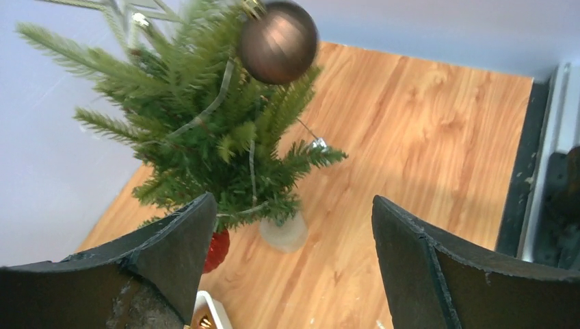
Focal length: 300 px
Input: Set the gripper width for the brown faceted ball @ 278,40: how wide is it? Report lengths in centimeters.
Output: Approx. 4 cm
Input: Estimate how far from the lens the tree @ 206,145 is. Report lengths in centimeters.
Output: Approx. 22 cm
